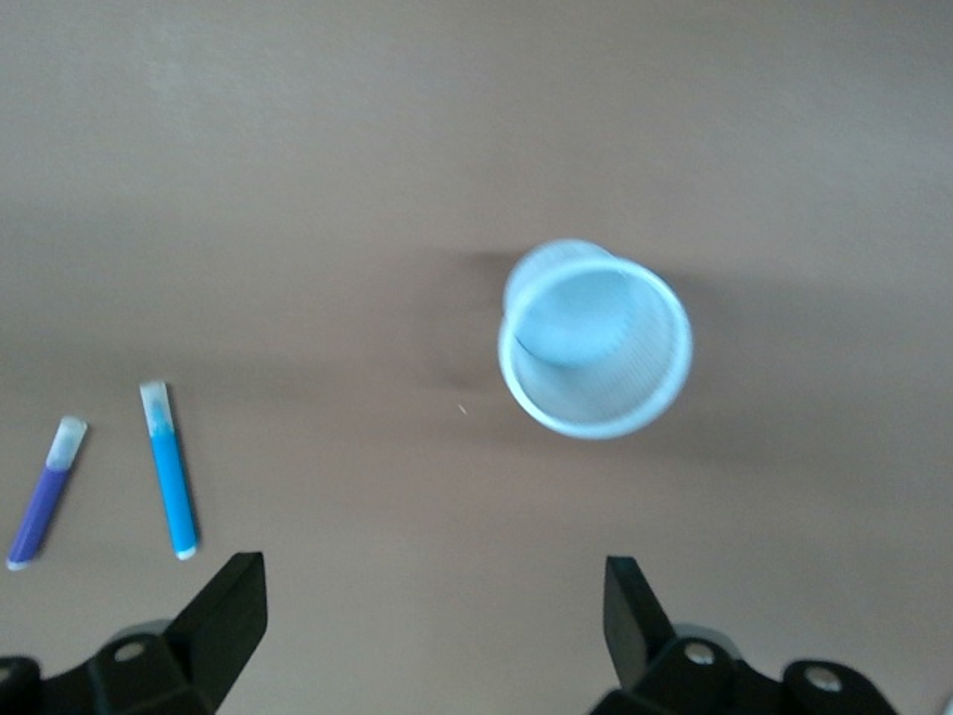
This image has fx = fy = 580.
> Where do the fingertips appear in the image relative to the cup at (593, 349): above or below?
below
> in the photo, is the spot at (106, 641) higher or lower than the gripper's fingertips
lower
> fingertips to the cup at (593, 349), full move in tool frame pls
right by 86 millimetres, up by 42 millimetres, forward by 213 millimetres
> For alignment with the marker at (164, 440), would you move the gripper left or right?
left
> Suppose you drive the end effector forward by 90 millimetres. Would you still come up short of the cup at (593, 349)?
yes
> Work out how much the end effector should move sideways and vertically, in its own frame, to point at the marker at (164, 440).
left by 203 millimetres, down by 22 millimetres
